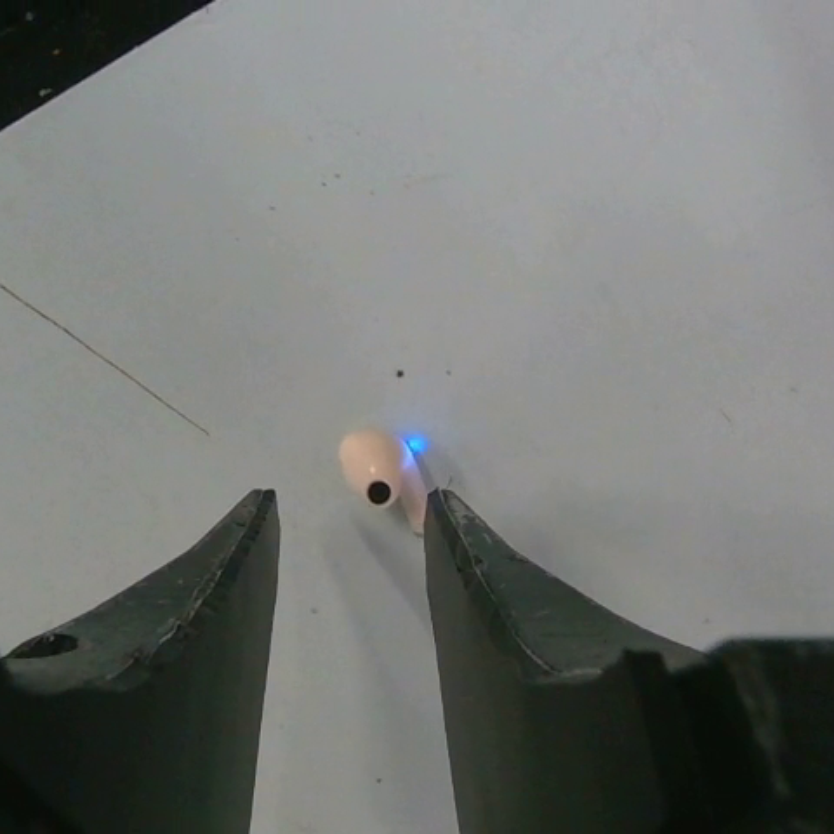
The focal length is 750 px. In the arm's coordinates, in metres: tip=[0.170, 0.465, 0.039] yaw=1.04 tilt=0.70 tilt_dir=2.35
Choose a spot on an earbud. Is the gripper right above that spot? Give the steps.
Earbud: at (381, 468)
Going straight down, the gripper lands at: (329, 473)
Error right in the image ≈ 0.013 m
Error up in the image ≈ 0.000 m
Image right, in the arm's axes = (cos(yaw), sin(yaw)) = (cos(1.04), sin(1.04)) = (0.506, 0.862)
Image up, in the arm's axes = (-sin(yaw), cos(yaw)) = (-0.862, 0.506)
Move = error right × image right + error up × image up = 0.013 × (0.506, 0.862) + 0.000 × (-0.862, 0.506) = (0.007, 0.011) m
Goal = tip + move = (0.170, 0.465) + (0.007, 0.011) = (0.177, 0.476) m
Distance to move = √(0.007² + 0.011²) = 0.013 m
Lined up (within 0.02 m)? 0.013 < 0.02, so yes
